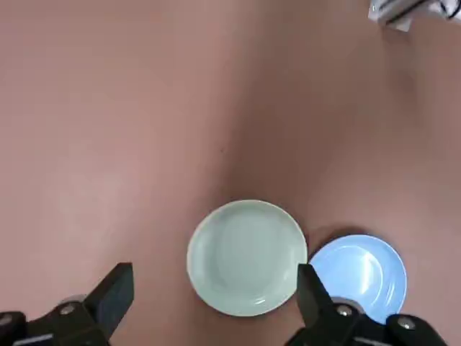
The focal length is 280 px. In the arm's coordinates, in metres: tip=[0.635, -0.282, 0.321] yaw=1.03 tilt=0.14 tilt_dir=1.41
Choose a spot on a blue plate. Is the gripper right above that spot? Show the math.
Blue plate: pixel (359, 268)
Going straight down, the gripper lands at: (206, 192)
Gap right in the image ~ 0.274 m
Gap up in the image ~ -0.143 m
Image right, in the arm's axes = (cos(yaw), sin(yaw)) = (cos(1.03), sin(1.03)) = (0.515, 0.857)
Image up, in the arm's axes = (-sin(yaw), cos(yaw)) = (-0.857, 0.515)
Move = gap right * image right + gap up * image up = 0.274 * (0.515, 0.857) + (-0.143) * (-0.857, 0.515) = (0.264, 0.161) m
Target = tip + move = (0.635, -0.282) + (0.264, 0.161) = (0.899, -0.121) m
Length of the move = sqrt(0.264**2 + 0.161**2) = 0.309 m
Lined up (within 0.02 m)? 0.309 >= 0.02, so no
